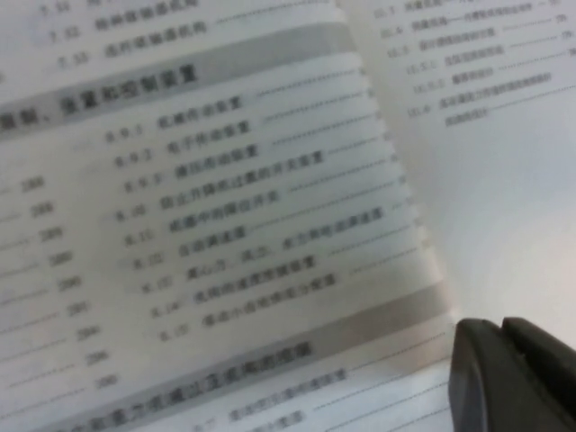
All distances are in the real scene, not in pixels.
What's the length of the vector from the point at 66,407 to the point at 467,376? 0.08 m
Camera distance of the point at 66,407? 0.11 m
How far apart, point to point, are the point at 541,409 and the point at 469,381? 0.02 m
Say which is nearer to the lens: the point at 541,409 or the point at 503,328. The point at 541,409
How much distance lies between the point at 523,349 and the point at 503,328, point to point? 0.01 m
How far does the point at 469,381 lie from the point of view of this shot? 0.10 m
Where along the depth axis is the point at 533,342, counting from the camera? 0.10 m
Camera distance of the point at 523,349? 0.10 m
